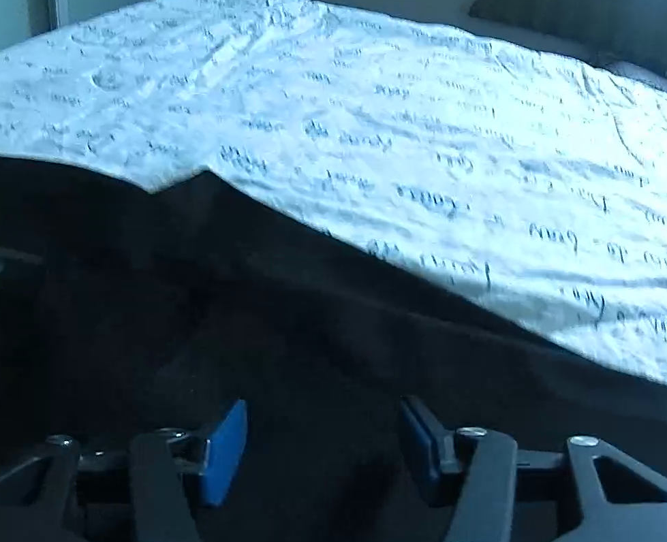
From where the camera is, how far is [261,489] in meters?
0.138

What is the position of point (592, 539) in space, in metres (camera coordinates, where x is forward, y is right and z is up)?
(0.053, 0.034, -0.034)

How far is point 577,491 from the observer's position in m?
0.068

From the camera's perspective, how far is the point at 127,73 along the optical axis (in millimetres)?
379

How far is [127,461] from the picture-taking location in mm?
81

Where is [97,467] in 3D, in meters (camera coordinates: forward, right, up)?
(0.076, -0.040, -0.033)

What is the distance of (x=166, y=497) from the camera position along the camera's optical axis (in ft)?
0.222

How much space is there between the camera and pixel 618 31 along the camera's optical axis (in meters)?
0.922

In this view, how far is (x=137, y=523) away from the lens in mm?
60

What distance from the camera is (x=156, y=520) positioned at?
0.061m

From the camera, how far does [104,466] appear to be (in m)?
0.082
